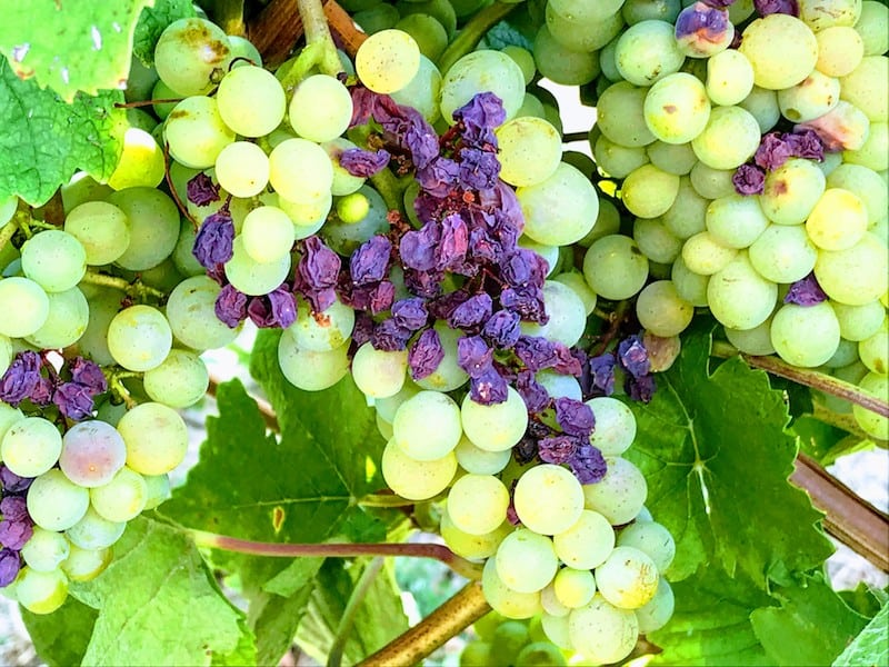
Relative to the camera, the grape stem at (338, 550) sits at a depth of 39.5 cm.
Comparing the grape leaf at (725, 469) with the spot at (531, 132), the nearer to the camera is the spot at (531, 132).
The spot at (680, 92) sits 32.1 cm from the camera.
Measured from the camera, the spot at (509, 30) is 36.1 cm away.
